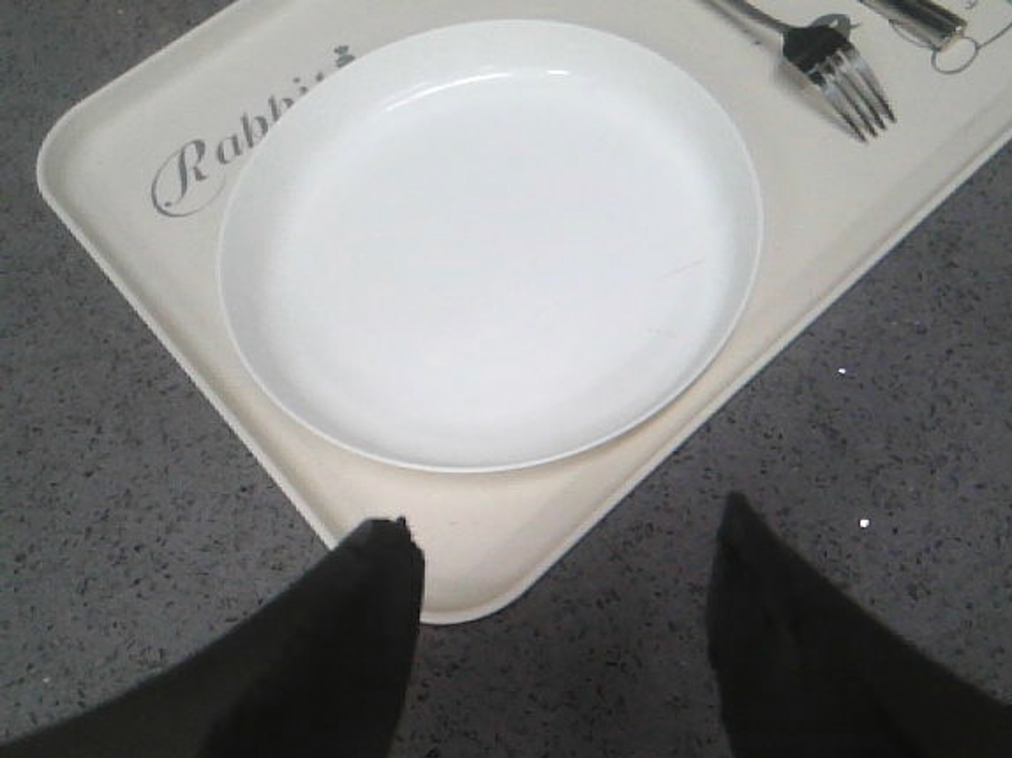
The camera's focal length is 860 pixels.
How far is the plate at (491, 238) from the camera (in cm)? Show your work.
True size ≈ 18.2 cm
Edge pixels: (223, 299), (759, 192)
Size in pixels = √((759 - 223)² + (299 - 192)²) = 547 px
Distance = focal length × true size / size in pixels = 860 × 18.2 / 547 = 28.6 cm
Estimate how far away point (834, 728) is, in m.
0.082
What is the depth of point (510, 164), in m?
0.325
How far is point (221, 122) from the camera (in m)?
0.351
